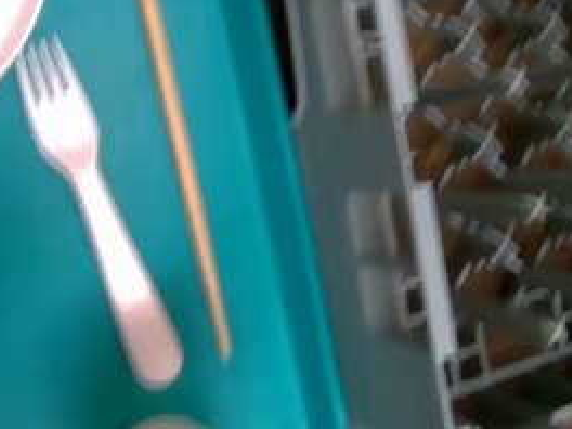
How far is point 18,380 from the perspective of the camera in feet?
0.999

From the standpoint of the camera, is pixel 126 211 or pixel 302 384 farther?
pixel 302 384

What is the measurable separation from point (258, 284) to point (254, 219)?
0.104 feet

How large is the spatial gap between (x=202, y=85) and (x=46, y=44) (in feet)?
0.234

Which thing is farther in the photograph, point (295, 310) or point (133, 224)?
point (295, 310)

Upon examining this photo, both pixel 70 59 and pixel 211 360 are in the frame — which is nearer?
pixel 70 59

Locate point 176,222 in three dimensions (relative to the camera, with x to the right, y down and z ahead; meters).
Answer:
(-0.051, 0.003, 0.325)

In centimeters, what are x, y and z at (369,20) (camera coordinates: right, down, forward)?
(3.4, -7.9, 28.3)

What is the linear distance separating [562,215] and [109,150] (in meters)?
0.241

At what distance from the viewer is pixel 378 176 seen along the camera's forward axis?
27.8cm

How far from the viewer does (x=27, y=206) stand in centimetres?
30.1

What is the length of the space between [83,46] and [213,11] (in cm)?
6.3

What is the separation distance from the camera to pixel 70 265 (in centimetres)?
30.9

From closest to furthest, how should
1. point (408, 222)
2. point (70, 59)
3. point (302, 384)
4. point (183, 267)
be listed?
point (408, 222)
point (70, 59)
point (183, 267)
point (302, 384)

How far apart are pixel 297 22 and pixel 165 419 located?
188 millimetres

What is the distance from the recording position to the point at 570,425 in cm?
32.4

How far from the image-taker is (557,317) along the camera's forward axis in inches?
15.39

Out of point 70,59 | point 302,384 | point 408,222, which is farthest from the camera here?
point 302,384

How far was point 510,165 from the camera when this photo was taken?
382 millimetres

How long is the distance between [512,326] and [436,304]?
0.214 feet

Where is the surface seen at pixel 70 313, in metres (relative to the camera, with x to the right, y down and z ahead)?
(-0.095, 0.043, 0.310)

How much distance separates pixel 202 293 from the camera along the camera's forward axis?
0.332 metres

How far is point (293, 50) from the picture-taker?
31.3 cm
